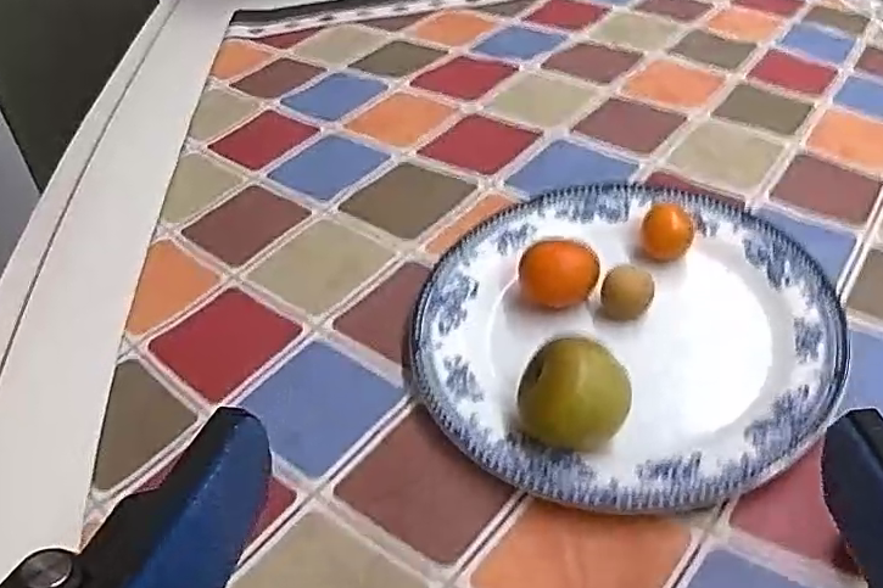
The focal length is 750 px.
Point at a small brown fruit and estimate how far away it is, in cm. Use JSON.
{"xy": [625, 290], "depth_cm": 37.2}
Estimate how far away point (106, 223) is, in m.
0.459
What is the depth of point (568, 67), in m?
0.613
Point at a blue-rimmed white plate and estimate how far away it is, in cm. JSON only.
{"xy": [805, 421], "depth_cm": 31.0}
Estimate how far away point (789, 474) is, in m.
0.305
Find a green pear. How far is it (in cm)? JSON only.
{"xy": [574, 393], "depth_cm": 29.4}
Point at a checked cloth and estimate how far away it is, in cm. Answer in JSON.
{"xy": [434, 117], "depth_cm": 55.4}
